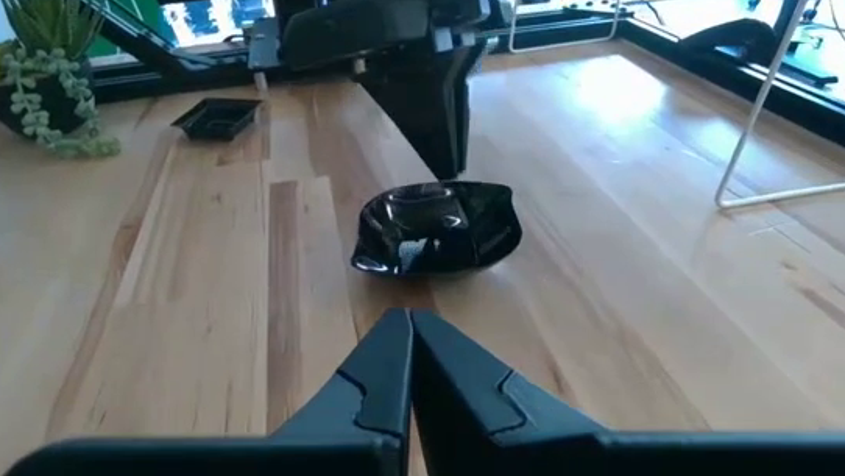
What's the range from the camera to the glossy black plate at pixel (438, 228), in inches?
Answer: It's roughly 10.6 inches from the lens.
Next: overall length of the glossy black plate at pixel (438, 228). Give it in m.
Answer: close to 0.085 metres
